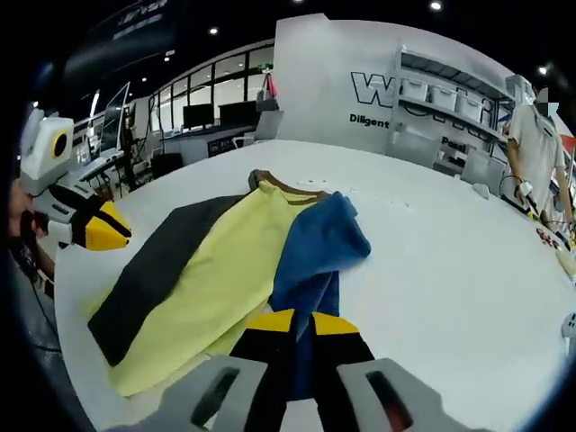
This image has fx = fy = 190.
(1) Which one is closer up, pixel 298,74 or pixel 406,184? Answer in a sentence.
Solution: Pixel 406,184 is closer to the camera.
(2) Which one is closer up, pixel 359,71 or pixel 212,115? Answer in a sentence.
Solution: Pixel 359,71 is closer to the camera.
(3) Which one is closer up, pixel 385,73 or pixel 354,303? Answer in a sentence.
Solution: Pixel 354,303 is closer to the camera.
